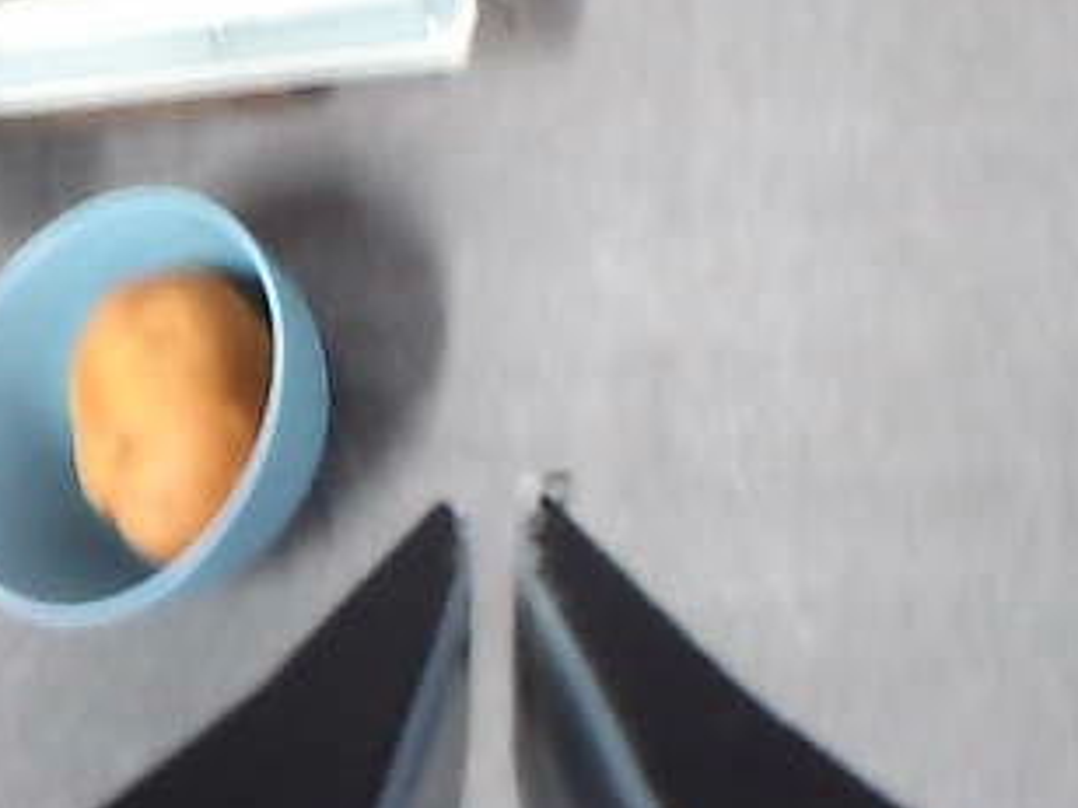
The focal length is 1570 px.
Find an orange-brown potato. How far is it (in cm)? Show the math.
Location: (173, 351)
Endpoints: (171, 274), (171, 557)
Size in the image = 557 - 274 = 283 px
Actual size ≈ 7.9 cm
Distance = focal length * actual size / size in the image = 1570 * 7.9 / 283 = 43.8 cm
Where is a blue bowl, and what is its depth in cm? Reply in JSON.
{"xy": [47, 561], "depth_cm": 44.8}
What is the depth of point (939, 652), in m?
0.366
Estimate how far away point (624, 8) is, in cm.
46.6
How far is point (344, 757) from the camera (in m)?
0.088
